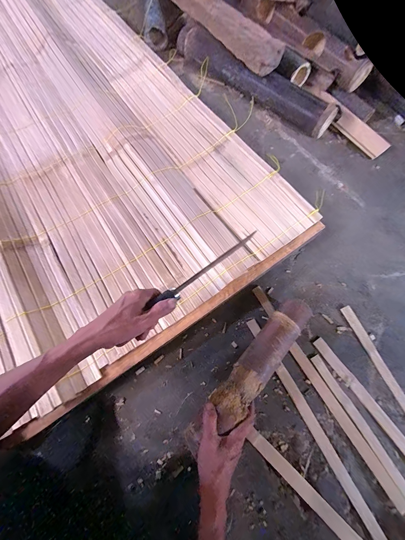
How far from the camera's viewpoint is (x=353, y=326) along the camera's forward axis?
57.1cm

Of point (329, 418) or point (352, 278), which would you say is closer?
point (329, 418)

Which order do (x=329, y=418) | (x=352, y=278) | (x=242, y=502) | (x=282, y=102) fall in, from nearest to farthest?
1. (x=242, y=502)
2. (x=329, y=418)
3. (x=352, y=278)
4. (x=282, y=102)

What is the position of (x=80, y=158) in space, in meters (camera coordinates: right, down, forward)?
(-0.336, -0.308, 0.679)

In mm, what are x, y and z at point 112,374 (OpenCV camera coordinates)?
(-177, 205, 483)

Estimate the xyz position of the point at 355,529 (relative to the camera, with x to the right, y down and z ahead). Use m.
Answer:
(0.280, 0.475, 0.449)

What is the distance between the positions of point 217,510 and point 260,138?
0.848 metres

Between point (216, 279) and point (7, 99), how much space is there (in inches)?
32.44

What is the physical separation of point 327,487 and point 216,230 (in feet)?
1.870

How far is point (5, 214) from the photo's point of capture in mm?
575

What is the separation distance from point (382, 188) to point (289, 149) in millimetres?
291

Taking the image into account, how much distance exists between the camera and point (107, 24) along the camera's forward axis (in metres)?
0.931

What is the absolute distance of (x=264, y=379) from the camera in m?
0.467

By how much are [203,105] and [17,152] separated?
542 mm

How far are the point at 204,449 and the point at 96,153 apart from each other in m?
0.736

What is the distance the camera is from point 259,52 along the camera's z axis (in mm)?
679

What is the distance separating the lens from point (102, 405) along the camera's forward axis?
19.51 inches

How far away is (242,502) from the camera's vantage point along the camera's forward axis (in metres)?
0.456

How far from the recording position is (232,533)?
0.438 metres

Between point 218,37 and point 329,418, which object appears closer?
point 329,418

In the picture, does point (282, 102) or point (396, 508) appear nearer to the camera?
point (396, 508)

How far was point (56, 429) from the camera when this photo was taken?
46.2 cm

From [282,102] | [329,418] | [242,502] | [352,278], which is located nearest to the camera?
[242,502]
